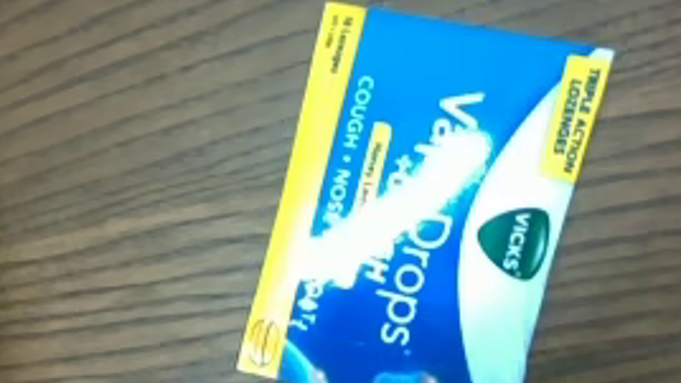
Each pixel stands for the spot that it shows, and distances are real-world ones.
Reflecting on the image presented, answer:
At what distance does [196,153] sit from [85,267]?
56mm

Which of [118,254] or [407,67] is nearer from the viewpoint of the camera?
[407,67]

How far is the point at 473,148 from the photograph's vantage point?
0.774ft

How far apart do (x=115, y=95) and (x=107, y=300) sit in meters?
0.071

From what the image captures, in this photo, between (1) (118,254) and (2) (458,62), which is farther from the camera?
(1) (118,254)

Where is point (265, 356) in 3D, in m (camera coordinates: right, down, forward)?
(-0.022, 0.049, 0.239)

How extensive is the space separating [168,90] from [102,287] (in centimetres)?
7.2

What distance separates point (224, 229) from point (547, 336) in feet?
0.353

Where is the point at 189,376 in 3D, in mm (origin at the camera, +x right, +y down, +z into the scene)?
(-51, 63, 271)

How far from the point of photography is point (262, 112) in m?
0.276

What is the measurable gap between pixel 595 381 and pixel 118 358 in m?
0.154

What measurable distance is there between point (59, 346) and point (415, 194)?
13.6 centimetres

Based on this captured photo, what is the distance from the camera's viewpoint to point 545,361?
10.17 inches

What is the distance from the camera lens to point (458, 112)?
0.780 ft

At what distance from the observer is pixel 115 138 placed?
282mm

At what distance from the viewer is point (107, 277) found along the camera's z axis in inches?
10.91

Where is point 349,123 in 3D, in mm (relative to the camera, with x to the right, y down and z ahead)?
(2, -19, 242)

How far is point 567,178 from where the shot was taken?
0.232 m

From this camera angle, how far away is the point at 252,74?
0.278 meters

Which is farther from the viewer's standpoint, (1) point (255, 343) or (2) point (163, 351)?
(2) point (163, 351)

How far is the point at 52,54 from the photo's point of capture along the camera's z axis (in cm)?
28.7
